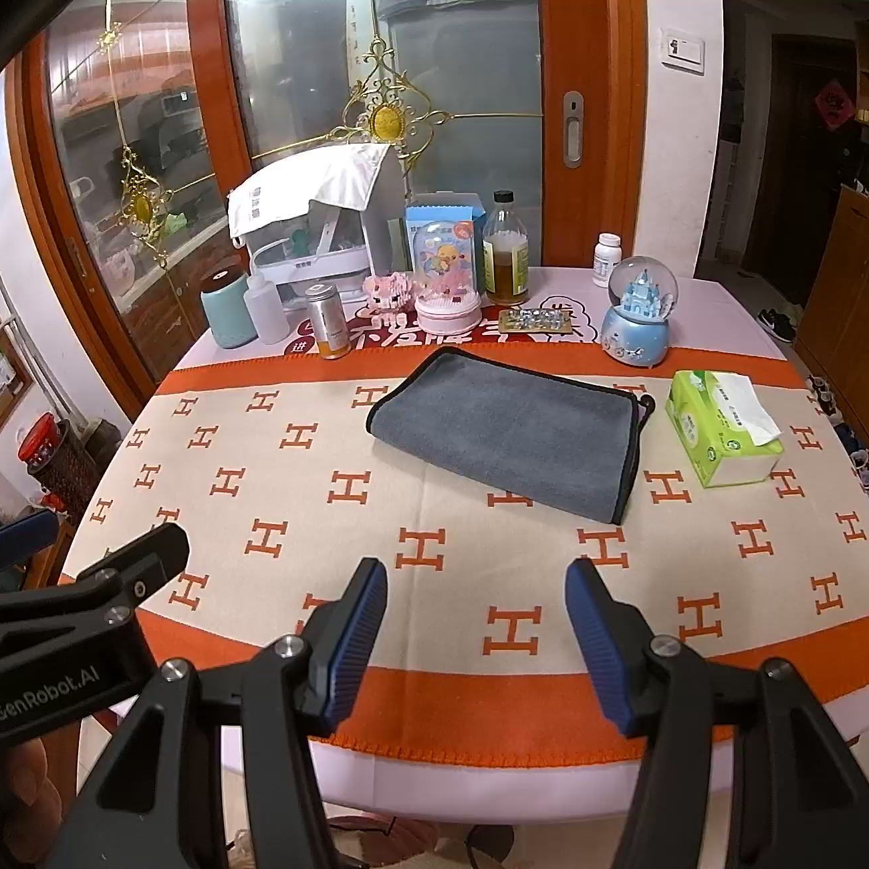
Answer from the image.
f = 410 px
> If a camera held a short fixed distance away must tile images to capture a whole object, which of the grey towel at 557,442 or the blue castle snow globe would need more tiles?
The grey towel
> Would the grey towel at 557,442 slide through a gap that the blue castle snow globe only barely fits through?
No
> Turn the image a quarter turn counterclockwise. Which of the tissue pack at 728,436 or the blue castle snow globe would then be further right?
The tissue pack
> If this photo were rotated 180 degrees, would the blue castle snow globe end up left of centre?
Yes
